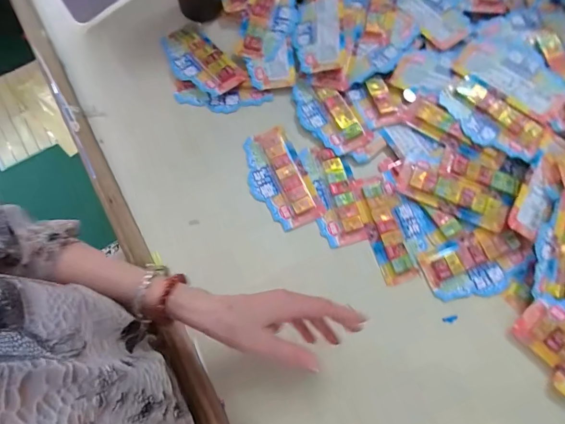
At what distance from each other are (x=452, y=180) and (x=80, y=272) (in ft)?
1.467

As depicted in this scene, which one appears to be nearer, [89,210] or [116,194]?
[116,194]

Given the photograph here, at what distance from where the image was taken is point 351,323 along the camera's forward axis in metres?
0.339

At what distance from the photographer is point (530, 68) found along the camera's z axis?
0.474 m

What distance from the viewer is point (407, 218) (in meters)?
0.469

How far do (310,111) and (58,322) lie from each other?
15.53 inches

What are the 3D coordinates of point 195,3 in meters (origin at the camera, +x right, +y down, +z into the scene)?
(-0.132, -0.317, 0.536)

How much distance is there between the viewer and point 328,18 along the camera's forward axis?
51.5cm

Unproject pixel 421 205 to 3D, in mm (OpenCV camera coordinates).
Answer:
(184, -9, 467)

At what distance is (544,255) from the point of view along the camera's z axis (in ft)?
1.403

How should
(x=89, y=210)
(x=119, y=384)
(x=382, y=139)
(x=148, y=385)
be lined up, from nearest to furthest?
1. (x=119, y=384)
2. (x=148, y=385)
3. (x=382, y=139)
4. (x=89, y=210)

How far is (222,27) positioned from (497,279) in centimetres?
54.1

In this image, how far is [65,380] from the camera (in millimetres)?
205

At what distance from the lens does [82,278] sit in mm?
326

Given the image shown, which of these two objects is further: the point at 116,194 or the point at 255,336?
the point at 116,194

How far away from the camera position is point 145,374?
0.913 ft

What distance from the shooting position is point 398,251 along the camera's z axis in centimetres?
44.7

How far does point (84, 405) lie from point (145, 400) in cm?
6.6

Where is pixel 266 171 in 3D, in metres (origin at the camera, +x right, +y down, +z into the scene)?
(-0.022, -0.055, 0.484)

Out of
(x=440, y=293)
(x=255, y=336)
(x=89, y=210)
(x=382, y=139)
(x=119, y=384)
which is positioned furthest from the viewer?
(x=89, y=210)

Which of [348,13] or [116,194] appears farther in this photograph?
[348,13]

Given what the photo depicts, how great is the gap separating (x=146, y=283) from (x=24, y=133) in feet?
4.376

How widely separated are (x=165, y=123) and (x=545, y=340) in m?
0.559
